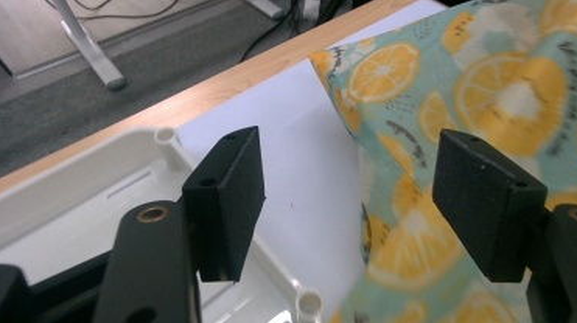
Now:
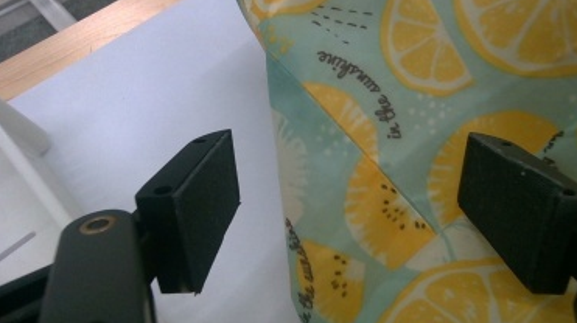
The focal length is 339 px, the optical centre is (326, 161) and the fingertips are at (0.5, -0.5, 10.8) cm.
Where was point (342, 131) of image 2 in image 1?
[394, 159]
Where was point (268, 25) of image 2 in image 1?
[363, 106]
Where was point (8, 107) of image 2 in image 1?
[176, 130]
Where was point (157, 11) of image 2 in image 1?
[246, 84]
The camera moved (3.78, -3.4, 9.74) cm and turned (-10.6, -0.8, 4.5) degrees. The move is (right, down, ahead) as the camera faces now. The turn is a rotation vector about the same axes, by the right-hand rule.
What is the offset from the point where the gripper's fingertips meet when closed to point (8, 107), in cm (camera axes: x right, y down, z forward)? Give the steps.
Same point in image 1: (176, 130)
Lens distortion: small
Corrected for the turn = (176, 130) rotated by (10.6, 0.8, -4.5) degrees = (172, 78)
Parallax in x = 172 − 8 = 164 px
Pixels from centre = 172 − 326 = -154 px
Depth = (focal length × move right − pixels from centre × move ahead) ÷ parallax = (339 × 3.78 − (-154) × 9.74) ÷ 164 = (1281.42 − (-1499.96)) ÷ 164 = 2781.38 ÷ 164 = 17.0 cm
Right of the camera ≈ -16.1 cm
Down from the camera ≈ -2.7 cm
Offset = (right, down, depth) − fingertips = (-16.1, -2.7, 17.0) − (0.5, -0.5, 10.8) = (-16.6, -2.2, 6.2) cm
Between the fingers? no
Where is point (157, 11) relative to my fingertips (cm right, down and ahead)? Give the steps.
Same point in image 1: (246, 84)
Lens distortion: small
Corrected for the turn = (246, 84) rotated by (10.6, 0.8, -4.5) degrees = (238, 22)
Parallax in x = 238 − 157 = 81 px
Pixels from centre = 238 − 326 = -88 px
Depth = (focal length × move right − pixels from centre × move ahead) ÷ parallax = (339 × 3.78 − (-88) × 9.74) ÷ 81 = (1281.42 − (-857.12)) ÷ 81 = 2138.54 ÷ 81 = 26.4 cm
Right of the camera ≈ -13.3 cm
Down from the camera ≈ -11.8 cm
Offset = (right, down, depth) − fingertips = (-13.3, -11.8, 26.4) − (0.5, -0.5, 10.8) = (-13.8, -11.3, 15.6) cm
Between the fingers? no
